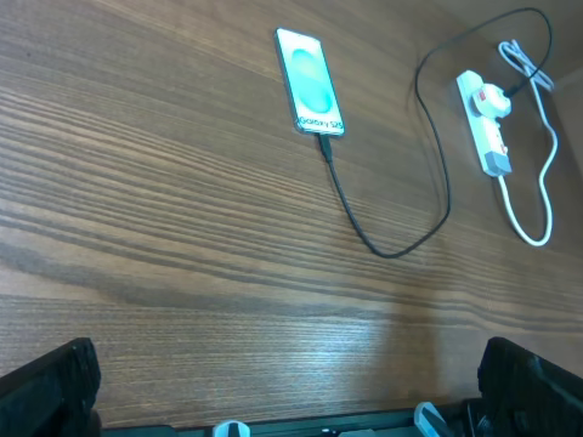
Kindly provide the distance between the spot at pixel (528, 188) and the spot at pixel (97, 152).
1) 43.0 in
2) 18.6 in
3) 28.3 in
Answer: 3
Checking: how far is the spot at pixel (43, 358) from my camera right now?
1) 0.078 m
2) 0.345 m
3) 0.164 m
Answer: 1
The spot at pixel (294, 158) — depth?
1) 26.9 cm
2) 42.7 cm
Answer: 2
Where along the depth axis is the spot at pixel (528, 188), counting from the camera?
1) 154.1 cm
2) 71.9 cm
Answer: 2
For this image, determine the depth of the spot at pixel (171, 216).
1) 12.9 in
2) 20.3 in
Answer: 1
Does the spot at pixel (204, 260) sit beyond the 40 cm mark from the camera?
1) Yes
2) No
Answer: 2
